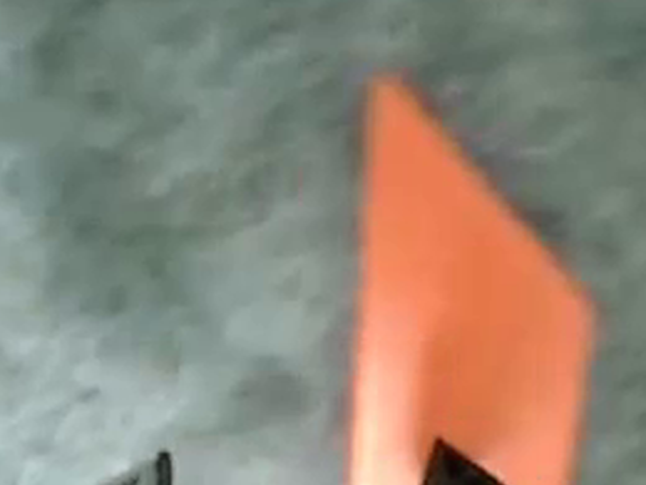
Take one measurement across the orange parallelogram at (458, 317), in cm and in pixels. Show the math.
Real size ≈ 2.7 cm
Endpoints: (356, 312), (592, 324)
Apparent size = √((592 - 356)² + (324 - 312)²) = 236 px
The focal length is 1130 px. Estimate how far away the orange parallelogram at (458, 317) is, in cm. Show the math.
Distance from the camera = focal length · real size / apparent size = 1130 · 2.7 / 236 = 12.9 cm
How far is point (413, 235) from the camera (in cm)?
12.1
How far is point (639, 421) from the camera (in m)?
0.133
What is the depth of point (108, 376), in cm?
12.6
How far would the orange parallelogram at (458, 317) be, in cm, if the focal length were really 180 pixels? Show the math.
Distance from the camera = focal length · real size / apparent size = 180 · 2.7 / 236 = 2.1 cm
